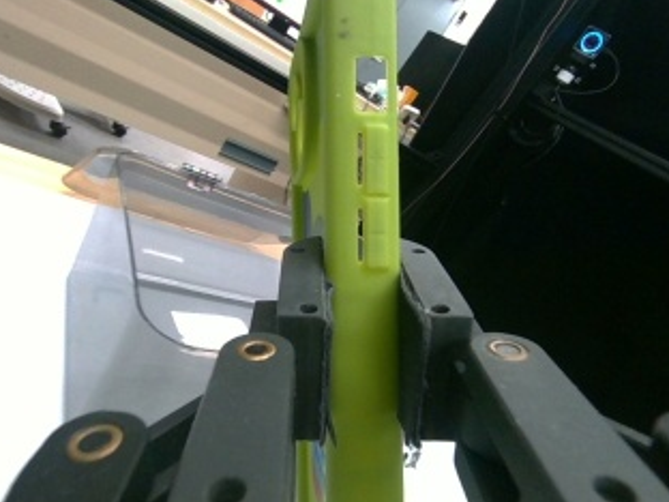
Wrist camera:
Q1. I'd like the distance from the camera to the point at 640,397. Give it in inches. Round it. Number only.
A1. 45

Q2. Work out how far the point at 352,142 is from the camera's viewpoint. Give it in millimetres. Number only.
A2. 95

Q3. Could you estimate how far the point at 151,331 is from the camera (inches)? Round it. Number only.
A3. 7

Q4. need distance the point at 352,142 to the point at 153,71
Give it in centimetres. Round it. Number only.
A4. 142

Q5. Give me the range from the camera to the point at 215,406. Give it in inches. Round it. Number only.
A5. 2

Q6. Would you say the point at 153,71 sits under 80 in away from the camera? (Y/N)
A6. Y

